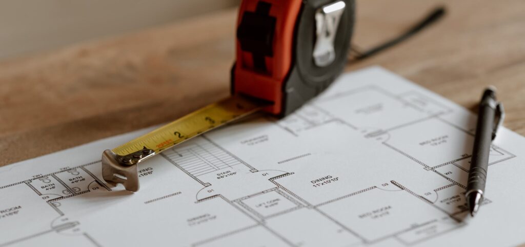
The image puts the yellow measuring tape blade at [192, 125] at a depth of 68.1 cm.
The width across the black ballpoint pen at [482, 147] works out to 1.0 cm.
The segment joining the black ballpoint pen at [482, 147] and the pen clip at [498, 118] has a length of 6.5 cm.
